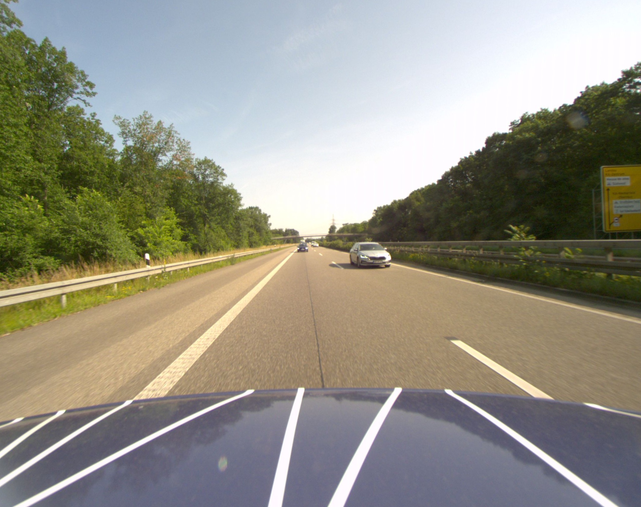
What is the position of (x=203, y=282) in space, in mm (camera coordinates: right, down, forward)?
(-5433, 1307, 12815)

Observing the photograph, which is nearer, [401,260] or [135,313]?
[135,313]

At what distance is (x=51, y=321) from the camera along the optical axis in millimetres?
6131

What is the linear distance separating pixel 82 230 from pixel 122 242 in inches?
185

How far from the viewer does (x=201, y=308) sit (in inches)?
298

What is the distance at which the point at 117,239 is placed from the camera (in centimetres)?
3078

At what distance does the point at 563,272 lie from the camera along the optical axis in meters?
8.73

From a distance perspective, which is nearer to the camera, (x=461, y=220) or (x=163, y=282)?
(x=163, y=282)

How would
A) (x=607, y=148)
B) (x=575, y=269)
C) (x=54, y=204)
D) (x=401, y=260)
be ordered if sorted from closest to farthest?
(x=575, y=269) → (x=401, y=260) → (x=54, y=204) → (x=607, y=148)

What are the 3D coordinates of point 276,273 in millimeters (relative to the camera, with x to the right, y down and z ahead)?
(-2509, 1095, 15558)

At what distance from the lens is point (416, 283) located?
10898 millimetres

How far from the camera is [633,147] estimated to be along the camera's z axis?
44.1 m

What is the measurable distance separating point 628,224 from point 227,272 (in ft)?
92.5

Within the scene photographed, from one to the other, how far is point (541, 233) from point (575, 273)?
5206 centimetres

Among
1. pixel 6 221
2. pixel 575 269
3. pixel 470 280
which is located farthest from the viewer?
pixel 6 221

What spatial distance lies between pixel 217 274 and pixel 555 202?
55.4 metres

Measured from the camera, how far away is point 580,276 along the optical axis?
8.18 meters

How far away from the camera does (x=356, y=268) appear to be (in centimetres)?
1749

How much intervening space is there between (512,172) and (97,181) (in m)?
73.5

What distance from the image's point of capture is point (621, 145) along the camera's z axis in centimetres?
4475

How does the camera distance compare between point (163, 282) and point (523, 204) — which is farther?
point (523, 204)

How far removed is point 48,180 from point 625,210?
168 feet

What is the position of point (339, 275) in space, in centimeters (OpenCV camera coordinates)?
(87, 104, 1417)
